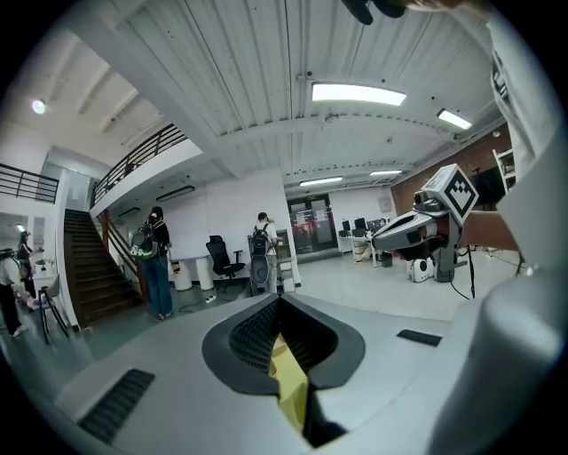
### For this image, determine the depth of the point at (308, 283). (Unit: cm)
283.0 centimetres

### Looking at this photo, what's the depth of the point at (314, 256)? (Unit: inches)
186.2 inches

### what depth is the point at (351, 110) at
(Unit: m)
1.553 metres

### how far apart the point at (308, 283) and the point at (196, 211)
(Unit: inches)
126.8 inches

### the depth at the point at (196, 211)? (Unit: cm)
305.3 centimetres

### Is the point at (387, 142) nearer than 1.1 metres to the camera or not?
no

